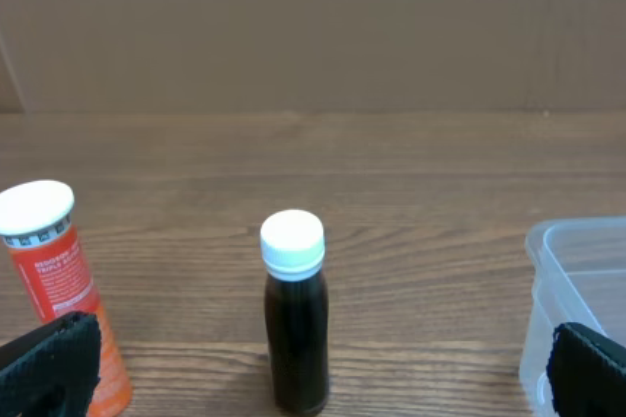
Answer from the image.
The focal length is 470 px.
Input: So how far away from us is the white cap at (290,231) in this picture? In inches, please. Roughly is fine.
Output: It's 9 in away.
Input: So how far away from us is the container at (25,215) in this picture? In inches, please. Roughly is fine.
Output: It's 8 in away.
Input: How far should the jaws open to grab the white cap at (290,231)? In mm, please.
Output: About 28 mm across.
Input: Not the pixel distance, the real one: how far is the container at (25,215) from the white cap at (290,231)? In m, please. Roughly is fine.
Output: Approximately 0.11 m.
